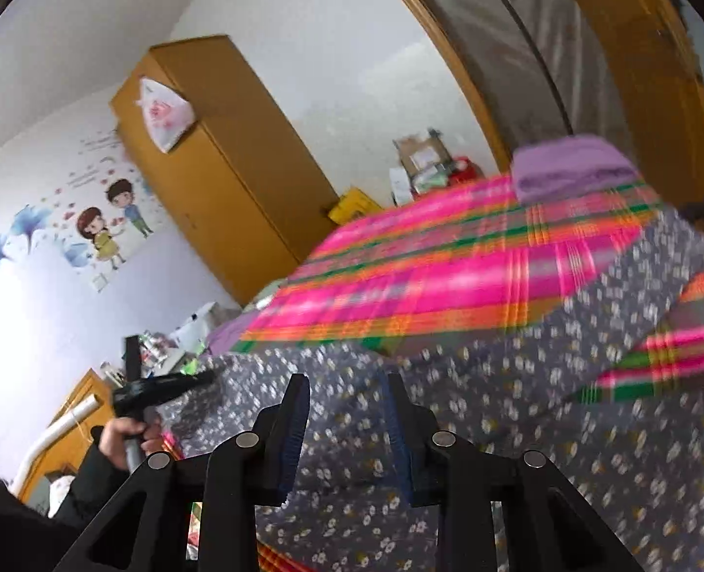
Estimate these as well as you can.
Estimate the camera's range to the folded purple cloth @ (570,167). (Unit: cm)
36.4 centimeters
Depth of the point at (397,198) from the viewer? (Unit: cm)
147.0 centimeters
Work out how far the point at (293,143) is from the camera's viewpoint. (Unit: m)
1.593 meters
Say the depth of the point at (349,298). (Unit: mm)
479 millimeters
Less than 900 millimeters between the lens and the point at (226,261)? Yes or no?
No
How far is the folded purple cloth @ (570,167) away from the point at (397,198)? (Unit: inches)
44.9 inches
